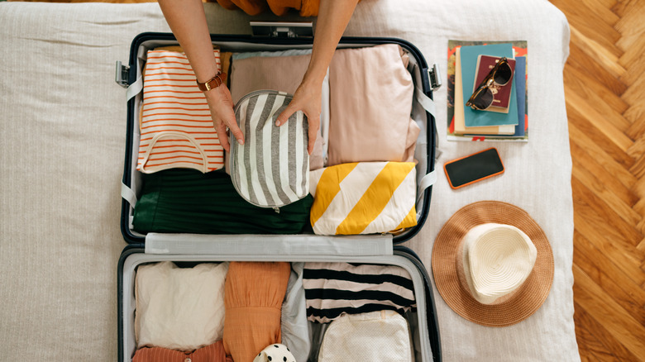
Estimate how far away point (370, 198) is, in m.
0.979
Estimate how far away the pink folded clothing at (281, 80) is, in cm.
102.6
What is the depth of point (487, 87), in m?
1.115
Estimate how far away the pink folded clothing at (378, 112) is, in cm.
102.8
